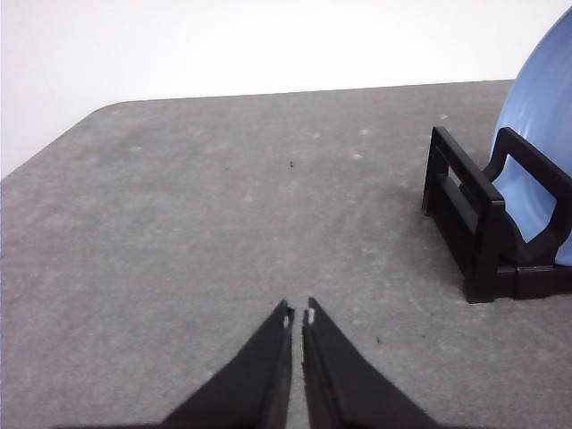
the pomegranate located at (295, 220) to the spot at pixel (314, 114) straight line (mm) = Not in view
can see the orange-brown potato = No
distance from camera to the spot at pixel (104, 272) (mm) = 330
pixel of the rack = (478, 228)
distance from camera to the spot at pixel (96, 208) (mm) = 416
